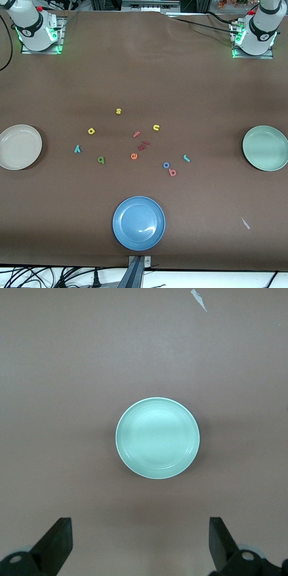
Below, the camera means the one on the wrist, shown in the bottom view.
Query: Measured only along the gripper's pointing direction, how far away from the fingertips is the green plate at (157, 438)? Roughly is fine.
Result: Roughly 40 cm.
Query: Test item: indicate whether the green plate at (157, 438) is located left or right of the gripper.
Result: I'm going with right.
